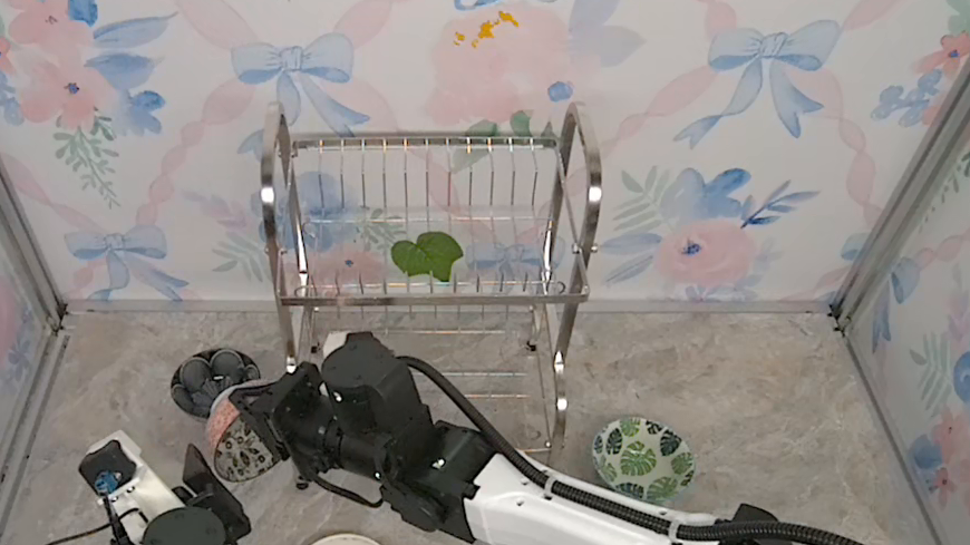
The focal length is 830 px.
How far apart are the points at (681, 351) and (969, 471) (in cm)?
37.3
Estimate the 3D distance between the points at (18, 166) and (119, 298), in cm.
24.4
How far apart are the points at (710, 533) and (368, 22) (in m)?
0.70
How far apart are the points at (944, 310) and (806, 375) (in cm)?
18.0
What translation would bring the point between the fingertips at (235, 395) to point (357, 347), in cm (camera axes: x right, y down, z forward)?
12.6, -3.9, -14.7
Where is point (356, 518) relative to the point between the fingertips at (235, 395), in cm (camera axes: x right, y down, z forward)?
10.6, 15.0, 19.9
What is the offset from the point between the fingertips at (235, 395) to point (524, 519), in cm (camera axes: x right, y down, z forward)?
25.0, 9.0, -20.8
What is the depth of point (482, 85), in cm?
100.2
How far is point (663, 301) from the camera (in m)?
1.27
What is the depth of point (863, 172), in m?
1.09
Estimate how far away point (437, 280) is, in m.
0.88
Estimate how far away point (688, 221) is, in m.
1.16
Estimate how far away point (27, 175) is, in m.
1.10
